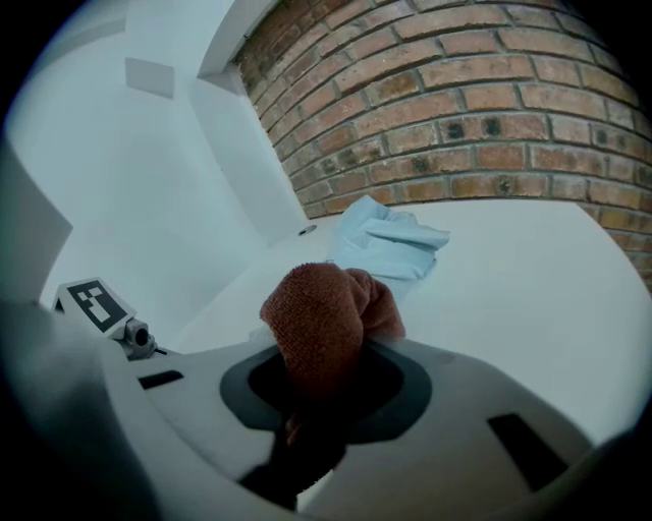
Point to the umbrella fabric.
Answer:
(391, 244)

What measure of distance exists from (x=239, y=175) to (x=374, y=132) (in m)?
0.417

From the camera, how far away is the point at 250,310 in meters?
0.269

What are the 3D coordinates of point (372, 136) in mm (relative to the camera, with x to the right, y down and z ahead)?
(107, -281, 306)

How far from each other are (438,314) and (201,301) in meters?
0.535

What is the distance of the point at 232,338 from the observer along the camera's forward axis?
22.4cm

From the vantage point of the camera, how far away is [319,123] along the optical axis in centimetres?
34.7

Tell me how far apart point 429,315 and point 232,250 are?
1.641 ft

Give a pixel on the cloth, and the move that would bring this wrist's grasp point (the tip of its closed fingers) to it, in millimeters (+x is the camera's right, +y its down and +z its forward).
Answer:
[320, 322], offset (4, -22, -39)

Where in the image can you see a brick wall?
(490,112)

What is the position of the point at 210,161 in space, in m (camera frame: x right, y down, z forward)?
(-0.356, -0.286, 0.360)

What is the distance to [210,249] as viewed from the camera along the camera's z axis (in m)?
0.385

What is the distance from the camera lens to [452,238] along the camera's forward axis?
0.693ft

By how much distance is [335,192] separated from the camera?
46.7 centimetres

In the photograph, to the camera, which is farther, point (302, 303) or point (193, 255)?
point (193, 255)

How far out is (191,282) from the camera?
1.135 feet

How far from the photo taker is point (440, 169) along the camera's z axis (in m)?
0.267

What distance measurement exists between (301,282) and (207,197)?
1.595 feet

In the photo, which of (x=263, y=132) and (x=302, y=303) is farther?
(x=263, y=132)

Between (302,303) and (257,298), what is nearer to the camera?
(302,303)
